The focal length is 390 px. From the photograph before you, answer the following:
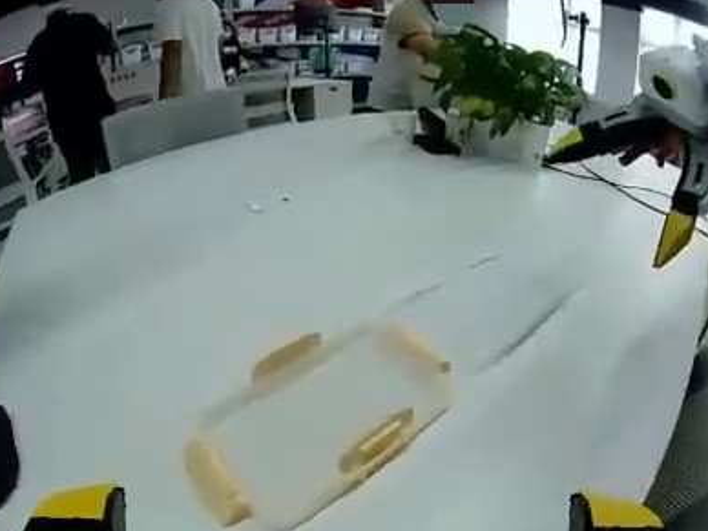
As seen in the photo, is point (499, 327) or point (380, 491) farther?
point (499, 327)

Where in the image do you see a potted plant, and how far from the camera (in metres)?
(506,84), 0.762 metres

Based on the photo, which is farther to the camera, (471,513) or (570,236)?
(570,236)

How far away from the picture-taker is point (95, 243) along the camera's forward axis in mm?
513

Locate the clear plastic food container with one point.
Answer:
[314,433]

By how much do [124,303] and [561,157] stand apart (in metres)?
0.479

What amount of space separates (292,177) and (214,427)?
1.768 feet

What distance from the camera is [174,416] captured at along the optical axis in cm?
25.3

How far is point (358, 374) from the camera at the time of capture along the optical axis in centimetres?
29.6

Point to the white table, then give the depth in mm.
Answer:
[212, 258], 455 mm

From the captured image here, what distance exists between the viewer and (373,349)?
32.0 cm

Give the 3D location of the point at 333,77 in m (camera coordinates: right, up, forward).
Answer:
(-0.259, 2.413, 4.530)

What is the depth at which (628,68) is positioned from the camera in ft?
13.022

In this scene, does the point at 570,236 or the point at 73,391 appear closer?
the point at 73,391

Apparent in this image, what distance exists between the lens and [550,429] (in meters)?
0.245

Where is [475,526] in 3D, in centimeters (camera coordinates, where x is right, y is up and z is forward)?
(7.5, -15.4, 18.6)

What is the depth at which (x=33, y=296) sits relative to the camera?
392mm

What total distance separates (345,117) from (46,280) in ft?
3.581

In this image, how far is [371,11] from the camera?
17.674 feet

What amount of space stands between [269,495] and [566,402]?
0.783ft
